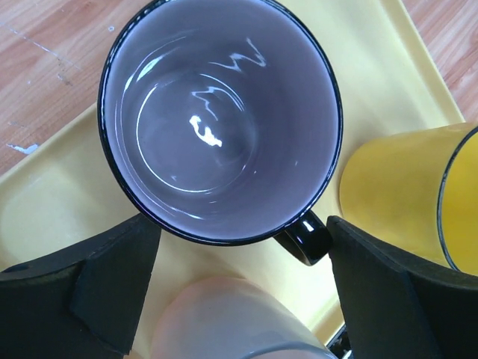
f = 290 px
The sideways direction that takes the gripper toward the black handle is right.
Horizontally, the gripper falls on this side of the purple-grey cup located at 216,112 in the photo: right
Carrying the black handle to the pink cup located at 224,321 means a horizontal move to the left in the frame.
